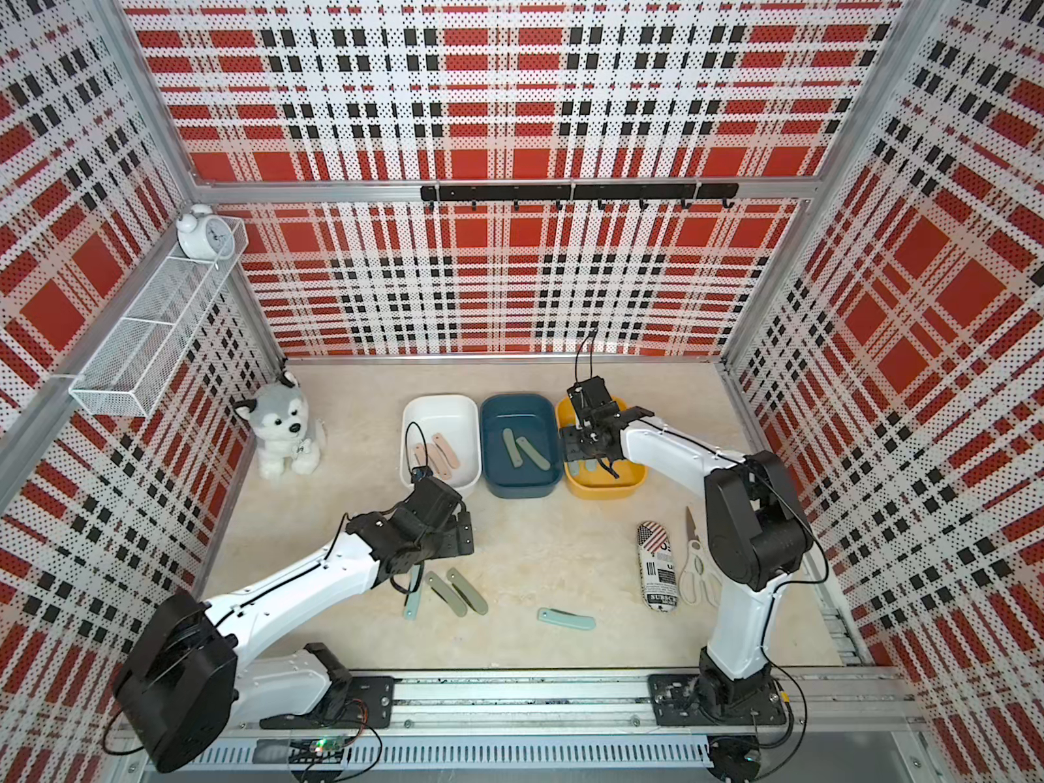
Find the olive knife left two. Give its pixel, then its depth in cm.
(479, 605), 84.5 cm
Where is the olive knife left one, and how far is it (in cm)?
(455, 602), 85.2 cm
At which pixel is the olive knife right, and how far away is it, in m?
(543, 462), 1.030 m
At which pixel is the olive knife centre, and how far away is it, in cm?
(508, 436), 107.6 cm
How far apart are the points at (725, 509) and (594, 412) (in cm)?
29.6
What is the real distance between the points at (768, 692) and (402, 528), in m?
0.64
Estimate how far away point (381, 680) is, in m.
0.77
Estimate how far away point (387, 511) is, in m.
0.66
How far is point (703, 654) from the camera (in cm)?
67.5
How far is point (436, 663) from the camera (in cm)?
79.3
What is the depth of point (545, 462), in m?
1.03
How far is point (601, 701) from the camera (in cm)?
76.3
